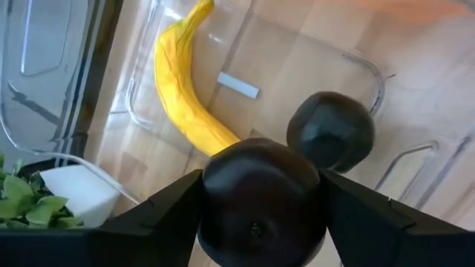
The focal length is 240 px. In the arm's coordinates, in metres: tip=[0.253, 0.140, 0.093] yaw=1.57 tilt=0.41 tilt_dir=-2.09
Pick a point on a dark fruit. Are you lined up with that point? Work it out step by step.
Dark fruit: at (259, 200)
Spot straight below the gripper: (261, 177)
Gap right in the image ≈ 0.006 m
Gap up in the image ≈ 0.000 m
Image right, in the arm's axes = (cos(yaw), sin(yaw)) = (cos(1.57), sin(1.57)) = (0.001, 1.000)
Image up, in the arm's axes = (-sin(yaw), cos(yaw)) = (-1.000, 0.001)
Move = gap right × image right + gap up × image up = 0.006 × (0.001, 1.000) + 0.000 × (-1.000, 0.001) = (0.000, 0.006) m
Goal = tip + move = (0.253, 0.140) + (0.000, 0.006) = (0.253, 0.146) m
Distance to move = √(0.000² + 0.006²) = 0.006 m
Lined up (within 0.02 m)? 0.006 < 0.02, so yes
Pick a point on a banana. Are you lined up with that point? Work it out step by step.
Banana: at (182, 88)
Spot straight below the gripper: (261, 177)
Gap right in the image ≈ -0.090 m
Gap up in the image ≈ 0.044 m
Image right, in the arm's axes = (cos(yaw), sin(yaw)) = (cos(1.57), sin(1.57)) = (0.001, 1.000)
Image up, in the arm's axes = (-sin(yaw), cos(yaw)) = (-1.000, 0.001)
Move = gap right × image right + gap up × image up = -0.090 × (0.001, 1.000) + 0.044 × (-1.000, 0.001) = (-0.044, -0.090) m
Goal = tip + move = (0.253, 0.140) + (-0.044, -0.090) = (0.209, 0.050) m
Distance to move = √((-0.044)² + (-0.090)²) = 0.100 m
Lined up (within 0.02 m)? 0.100 ≥ 0.02, so no
